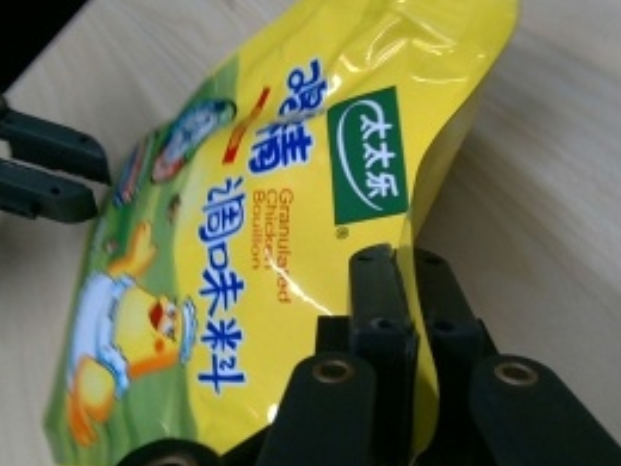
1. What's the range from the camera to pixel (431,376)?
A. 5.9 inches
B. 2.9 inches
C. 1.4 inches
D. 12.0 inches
B.
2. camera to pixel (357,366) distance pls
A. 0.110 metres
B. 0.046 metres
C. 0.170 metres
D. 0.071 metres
D.
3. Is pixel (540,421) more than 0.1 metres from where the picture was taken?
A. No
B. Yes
A.
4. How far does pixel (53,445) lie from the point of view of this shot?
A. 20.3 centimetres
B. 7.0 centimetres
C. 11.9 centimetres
A.
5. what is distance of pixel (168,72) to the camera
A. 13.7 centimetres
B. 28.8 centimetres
B.
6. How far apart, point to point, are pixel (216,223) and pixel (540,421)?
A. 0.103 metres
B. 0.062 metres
A.
